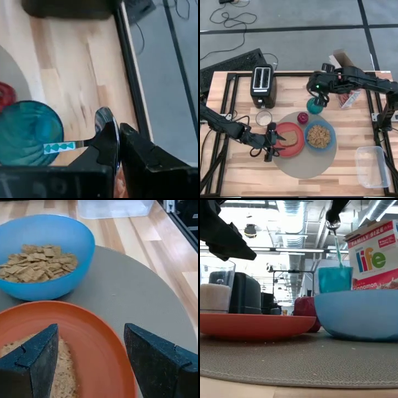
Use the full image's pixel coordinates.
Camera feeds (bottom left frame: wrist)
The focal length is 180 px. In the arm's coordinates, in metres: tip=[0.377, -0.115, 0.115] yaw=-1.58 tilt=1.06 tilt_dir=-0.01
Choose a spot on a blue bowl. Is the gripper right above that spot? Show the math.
Blue bowl: at (35, 255)
Going straight down, the gripper lands at: (84, 384)
Offset right in the image ≈ -0.077 m
Offset up in the image ≈ 0.195 m
Image right, in the arm's axes = (cos(yaw), sin(yaw)) = (cos(-1.58), sin(-1.58)) = (-0.009, -1.000)
Image up, in the arm's axes = (-sin(yaw), cos(yaw)) = (1.000, -0.009)
Move = offset right × image right + offset up × image up = -0.077 × (-0.009, -1.000) + 0.195 × (1.000, -0.009) = (0.196, 0.075) m
Goal = tip + move = (0.377, -0.115) + (0.196, 0.075) = (0.573, -0.040) m
Length of the move = √(0.196² + 0.075²) = 0.210 m
Lined up (within 0.02 m)? 0.210 ≥ 0.02, so no
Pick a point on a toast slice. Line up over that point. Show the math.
Toast slice: at (62, 370)
Going straight down, the gripper lands at: (84, 384)
Offset right in the image ≈ -0.025 m
Offset up in the image ≈ 0.012 m
Image right, in the arm's axes = (cos(yaw), sin(yaw)) = (cos(-1.58), sin(-1.58)) = (-0.009, -1.000)
Image up, in the arm's axes = (-sin(yaw), cos(yaw)) = (1.000, -0.009)
Move = offset right × image right + offset up × image up = -0.025 × (-0.009, -1.000) + 0.012 × (1.000, -0.009) = (0.012, 0.025) m
Goal = tip + move = (0.377, -0.115) + (0.012, 0.025) = (0.389, -0.090) m
Length of the move = √(0.012² + 0.025²) = 0.028 m
Already lined up (within 0.02 m)? 0.028 ≥ 0.02, so no
